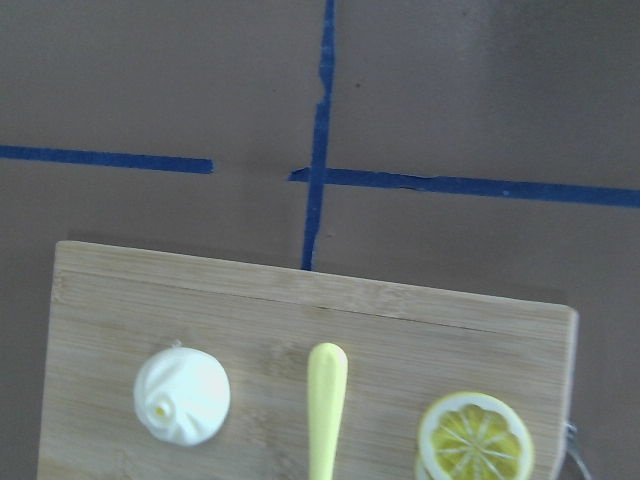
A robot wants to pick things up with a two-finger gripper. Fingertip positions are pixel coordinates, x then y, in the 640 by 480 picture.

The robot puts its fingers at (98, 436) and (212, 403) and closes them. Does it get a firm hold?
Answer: No

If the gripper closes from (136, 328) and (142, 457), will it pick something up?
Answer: No

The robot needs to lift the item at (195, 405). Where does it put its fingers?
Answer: [[156, 335], [218, 452]]

